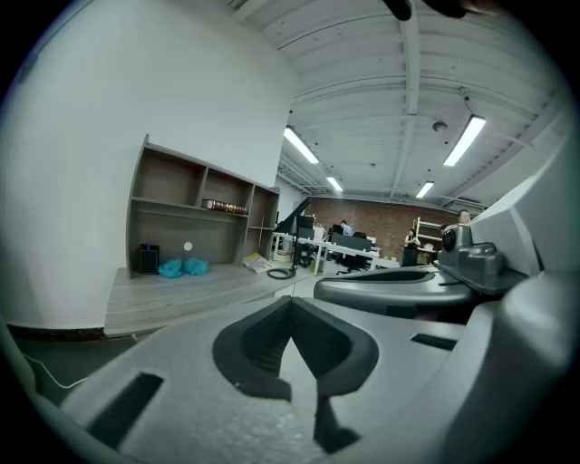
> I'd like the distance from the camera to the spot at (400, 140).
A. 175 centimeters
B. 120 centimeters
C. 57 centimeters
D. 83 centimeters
A
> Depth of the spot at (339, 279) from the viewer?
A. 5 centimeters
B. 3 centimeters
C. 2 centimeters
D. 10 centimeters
D
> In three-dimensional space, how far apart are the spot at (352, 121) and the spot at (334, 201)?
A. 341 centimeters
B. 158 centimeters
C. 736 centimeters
A
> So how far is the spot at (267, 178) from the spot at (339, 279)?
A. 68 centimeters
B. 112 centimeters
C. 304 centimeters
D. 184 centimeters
B
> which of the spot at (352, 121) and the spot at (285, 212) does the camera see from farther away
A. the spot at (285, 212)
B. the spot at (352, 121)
A
